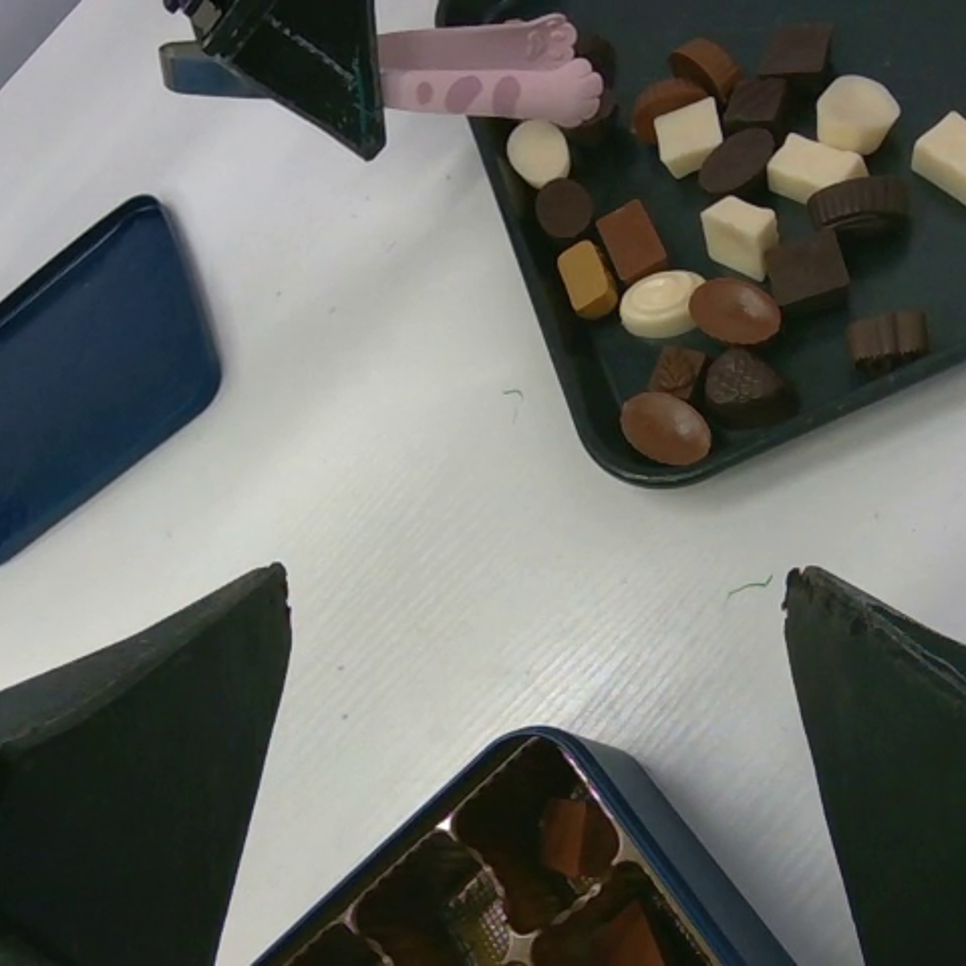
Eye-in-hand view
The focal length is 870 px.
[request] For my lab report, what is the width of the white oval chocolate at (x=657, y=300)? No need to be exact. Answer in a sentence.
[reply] A gripper closing on the white oval chocolate at (x=657, y=300) needs an opening of about 1 inch.
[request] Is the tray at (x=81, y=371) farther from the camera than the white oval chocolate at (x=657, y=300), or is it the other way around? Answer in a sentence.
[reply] Depth comparison of the tray at (x=81, y=371) and the white oval chocolate at (x=657, y=300): the farther is the tray.
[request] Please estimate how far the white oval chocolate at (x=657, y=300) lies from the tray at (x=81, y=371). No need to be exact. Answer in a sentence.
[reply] Taking depth into account, the white oval chocolate at (x=657, y=300) and the tray at (x=81, y=371) are 14 inches apart.
